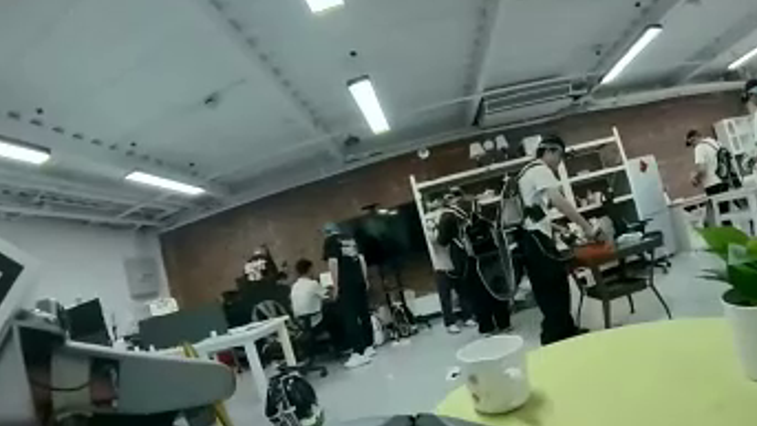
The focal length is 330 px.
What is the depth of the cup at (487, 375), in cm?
44.9
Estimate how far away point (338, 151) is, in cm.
459.0
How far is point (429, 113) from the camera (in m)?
4.367
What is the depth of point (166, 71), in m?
2.127
